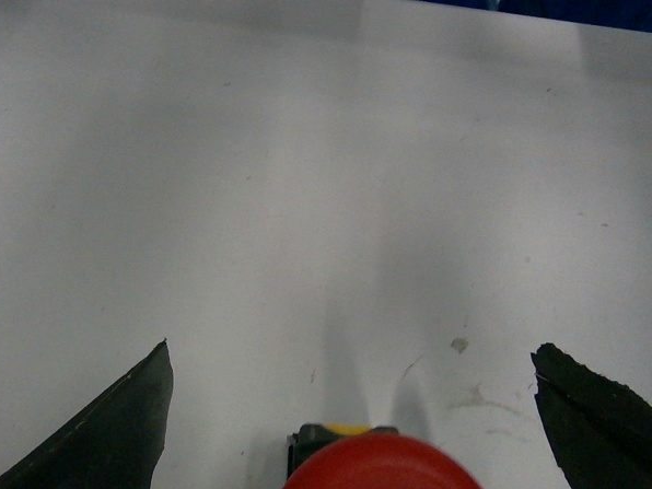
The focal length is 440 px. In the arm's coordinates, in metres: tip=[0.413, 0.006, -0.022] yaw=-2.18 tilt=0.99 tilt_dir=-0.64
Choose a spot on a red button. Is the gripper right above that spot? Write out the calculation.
Red button: at (385, 484)
Going straight down, the gripper lands at: (332, 402)
Error right in the image ≈ 0.002 m
Error up in the image ≈ -0.023 m
Image right, in the arm's axes = (cos(yaw), sin(yaw)) = (cos(-2.18), sin(-2.18)) = (-0.572, -0.820)
Image up, in the arm's axes = (-sin(yaw), cos(yaw)) = (0.820, -0.572)
Move = error right * image right + error up * image up = 0.002 * (-0.572, -0.820) + (-0.023) * (0.820, -0.572) = (-0.020, 0.012) m
Goal = tip + move = (0.413, 0.006) + (-0.020, 0.012) = (0.393, 0.018) m
Length of the move = sqrt((-0.020)^2 + 0.012^2) = 0.023 m
Lined up (within 0.02 m)? 0.023 >= 0.02, so no
